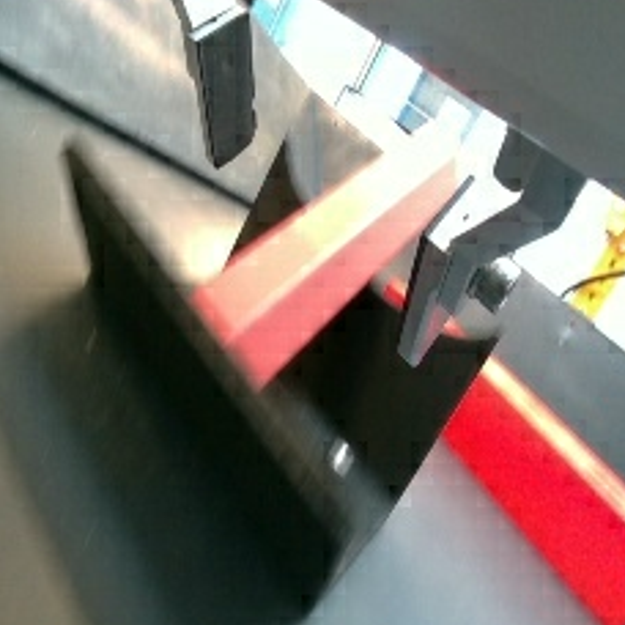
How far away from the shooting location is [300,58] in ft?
9.18

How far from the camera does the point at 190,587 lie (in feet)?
0.32

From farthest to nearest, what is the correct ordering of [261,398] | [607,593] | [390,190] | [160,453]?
1. [607,593]
2. [390,190]
3. [160,453]
4. [261,398]

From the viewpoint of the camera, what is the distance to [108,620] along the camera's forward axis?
3.14 inches

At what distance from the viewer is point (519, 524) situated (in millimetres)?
299

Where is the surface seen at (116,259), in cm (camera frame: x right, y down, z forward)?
(-5.9, -1.2, 12.6)

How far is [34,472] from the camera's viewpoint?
3.57 inches

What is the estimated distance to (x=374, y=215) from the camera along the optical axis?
0.16m

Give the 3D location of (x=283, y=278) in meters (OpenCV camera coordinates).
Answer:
(-0.009, -0.008, 0.133)

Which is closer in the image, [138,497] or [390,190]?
[138,497]

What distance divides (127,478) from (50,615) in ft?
0.11

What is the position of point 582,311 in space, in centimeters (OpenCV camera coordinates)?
(36.1, -0.1, 58.4)

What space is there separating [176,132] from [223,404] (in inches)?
12.96

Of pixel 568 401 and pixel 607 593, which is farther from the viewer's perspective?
pixel 568 401

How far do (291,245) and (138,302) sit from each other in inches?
1.98

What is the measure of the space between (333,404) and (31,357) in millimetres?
118

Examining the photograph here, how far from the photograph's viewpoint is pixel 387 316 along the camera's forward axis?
0.599 ft

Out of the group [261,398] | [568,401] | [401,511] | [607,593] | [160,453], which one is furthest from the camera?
[568,401]

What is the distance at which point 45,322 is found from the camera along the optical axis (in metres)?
0.13

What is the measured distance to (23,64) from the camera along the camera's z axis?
26.0 centimetres

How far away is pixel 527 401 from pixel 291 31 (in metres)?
2.88

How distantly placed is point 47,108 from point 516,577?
351 millimetres

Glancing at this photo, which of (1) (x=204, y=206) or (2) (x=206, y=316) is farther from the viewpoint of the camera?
(1) (x=204, y=206)
